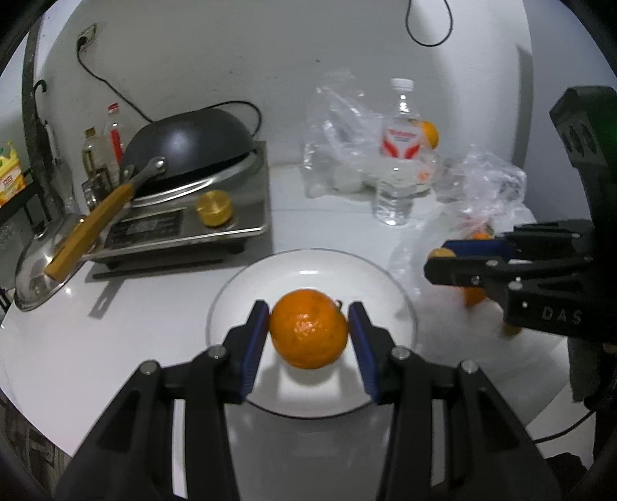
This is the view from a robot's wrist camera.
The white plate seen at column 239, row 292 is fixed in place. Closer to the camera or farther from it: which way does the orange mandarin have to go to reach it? farther
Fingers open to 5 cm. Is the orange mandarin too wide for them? nope
